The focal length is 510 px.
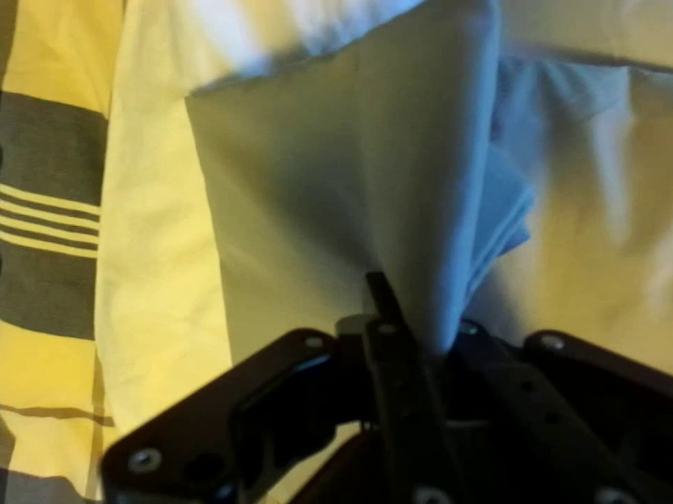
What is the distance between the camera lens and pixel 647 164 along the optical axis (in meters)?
0.225

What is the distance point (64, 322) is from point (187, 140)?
0.595 feet

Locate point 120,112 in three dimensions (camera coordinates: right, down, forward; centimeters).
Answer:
(-11.9, -7.7, 27.7)

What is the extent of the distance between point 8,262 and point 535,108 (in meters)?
0.336

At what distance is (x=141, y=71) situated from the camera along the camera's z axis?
0.254m

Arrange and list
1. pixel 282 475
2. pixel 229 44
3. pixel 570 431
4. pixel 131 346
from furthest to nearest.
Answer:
pixel 131 346 > pixel 229 44 > pixel 282 475 > pixel 570 431

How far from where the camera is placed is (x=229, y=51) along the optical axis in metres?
0.235

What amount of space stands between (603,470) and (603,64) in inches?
7.55

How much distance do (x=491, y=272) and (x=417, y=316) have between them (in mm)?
123

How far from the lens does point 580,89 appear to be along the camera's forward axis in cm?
22.0

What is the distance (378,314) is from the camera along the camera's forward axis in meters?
0.140

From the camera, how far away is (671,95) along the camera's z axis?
216mm

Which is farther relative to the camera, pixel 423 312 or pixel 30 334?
pixel 30 334

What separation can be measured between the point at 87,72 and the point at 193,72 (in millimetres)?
118

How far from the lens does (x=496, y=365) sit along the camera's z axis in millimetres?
108

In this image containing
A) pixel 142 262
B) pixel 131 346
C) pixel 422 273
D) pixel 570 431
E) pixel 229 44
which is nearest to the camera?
pixel 570 431

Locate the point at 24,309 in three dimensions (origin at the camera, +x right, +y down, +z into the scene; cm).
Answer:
(-21.9, 4.0, 34.6)

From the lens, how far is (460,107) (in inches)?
5.15

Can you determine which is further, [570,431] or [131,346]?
[131,346]

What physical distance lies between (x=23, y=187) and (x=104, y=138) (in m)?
0.063

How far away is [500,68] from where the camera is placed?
0.724ft

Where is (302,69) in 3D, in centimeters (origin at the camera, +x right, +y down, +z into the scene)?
(-1.5, -7.9, 22.3)

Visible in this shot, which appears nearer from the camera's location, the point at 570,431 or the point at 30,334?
the point at 570,431
